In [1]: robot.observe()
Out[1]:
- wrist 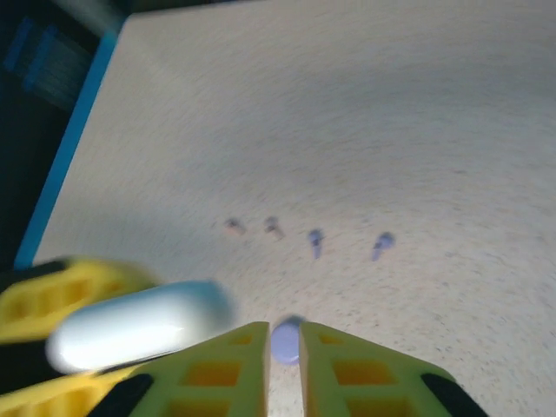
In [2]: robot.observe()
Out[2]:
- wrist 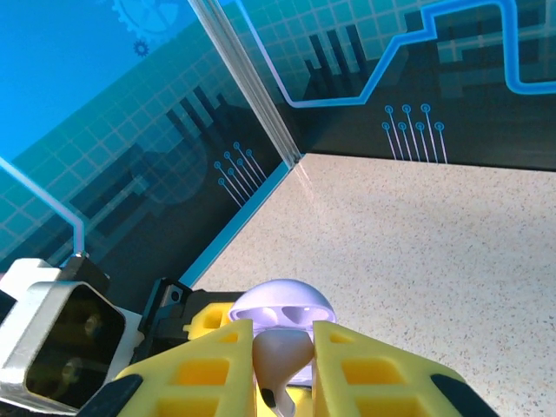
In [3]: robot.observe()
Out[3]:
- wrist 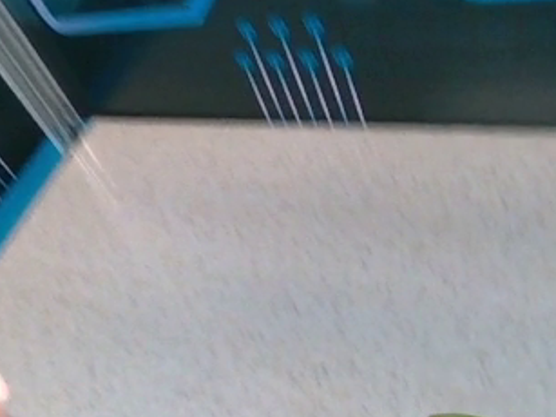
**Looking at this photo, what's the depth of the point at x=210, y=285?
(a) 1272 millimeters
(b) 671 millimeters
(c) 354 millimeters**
(b)

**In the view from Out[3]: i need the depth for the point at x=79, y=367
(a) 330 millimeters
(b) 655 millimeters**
(b)

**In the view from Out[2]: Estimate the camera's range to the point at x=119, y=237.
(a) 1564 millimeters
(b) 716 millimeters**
(b)

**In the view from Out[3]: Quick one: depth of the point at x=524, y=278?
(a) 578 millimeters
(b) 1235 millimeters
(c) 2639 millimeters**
(a)

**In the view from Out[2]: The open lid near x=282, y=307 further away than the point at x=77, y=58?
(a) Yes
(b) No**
(b)

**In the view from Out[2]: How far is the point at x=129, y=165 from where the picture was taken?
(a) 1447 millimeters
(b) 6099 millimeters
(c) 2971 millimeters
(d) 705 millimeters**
(d)

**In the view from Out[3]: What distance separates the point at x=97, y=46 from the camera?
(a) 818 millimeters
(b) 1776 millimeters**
(a)

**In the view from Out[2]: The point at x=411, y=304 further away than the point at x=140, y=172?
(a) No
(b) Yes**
(a)

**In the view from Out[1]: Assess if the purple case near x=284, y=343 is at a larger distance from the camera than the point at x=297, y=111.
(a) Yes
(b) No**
(b)

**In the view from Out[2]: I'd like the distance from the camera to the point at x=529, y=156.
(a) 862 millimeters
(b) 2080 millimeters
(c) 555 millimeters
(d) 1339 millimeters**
(c)

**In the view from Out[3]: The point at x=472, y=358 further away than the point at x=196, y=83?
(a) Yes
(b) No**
(b)

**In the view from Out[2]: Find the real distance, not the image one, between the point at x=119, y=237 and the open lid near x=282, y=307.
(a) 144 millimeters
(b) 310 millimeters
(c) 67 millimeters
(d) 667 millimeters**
(d)

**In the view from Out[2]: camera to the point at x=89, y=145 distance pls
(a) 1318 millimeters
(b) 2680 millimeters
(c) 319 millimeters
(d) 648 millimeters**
(d)

